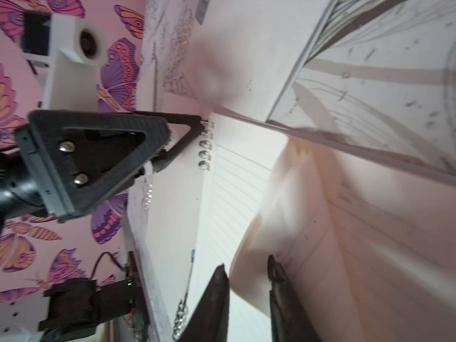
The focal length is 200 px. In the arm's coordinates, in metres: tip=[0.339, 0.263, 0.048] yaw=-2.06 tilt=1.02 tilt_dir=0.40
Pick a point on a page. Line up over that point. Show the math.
Page: at (248, 146)
Going straight down, the gripper lands at: (267, 270)
Offset right in the picture ≈ -0.040 m
Offset up in the picture ≈ 0.066 m
Picture right, in the arm's axes = (cos(yaw), sin(yaw)) = (cos(-2.06), sin(-2.06)) = (-0.470, -0.883)
Picture up, in the arm's axes = (-sin(yaw), cos(yaw)) = (0.883, -0.470)
Move = offset right × picture right + offset up × picture up = -0.040 × (-0.470, -0.883) + 0.066 × (0.883, -0.470) = (0.077, 0.004) m
Target = tip + move = (0.339, 0.263) + (0.077, 0.004) = (0.416, 0.267) m
Distance to move = √(0.077² + 0.004²) = 0.077 m
Lined up to begin with (within 0.02 m)? 0.077 ≥ 0.02, so no
